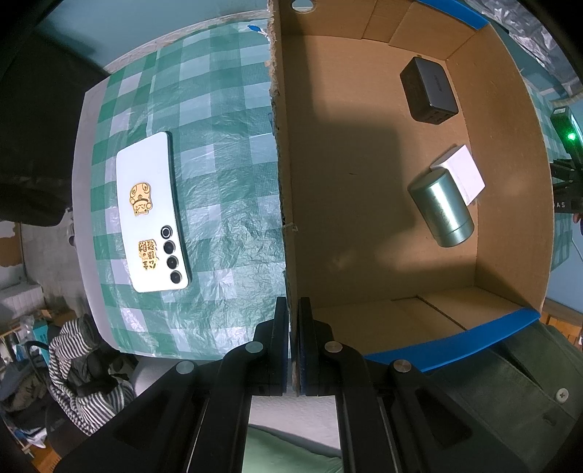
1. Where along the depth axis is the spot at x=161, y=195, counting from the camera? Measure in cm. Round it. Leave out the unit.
19
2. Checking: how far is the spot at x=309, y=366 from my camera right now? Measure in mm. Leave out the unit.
72
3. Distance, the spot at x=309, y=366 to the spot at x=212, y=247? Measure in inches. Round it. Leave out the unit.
6
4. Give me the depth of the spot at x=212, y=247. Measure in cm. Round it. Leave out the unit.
20
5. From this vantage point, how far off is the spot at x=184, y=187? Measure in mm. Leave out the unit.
191
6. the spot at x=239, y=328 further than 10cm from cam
yes
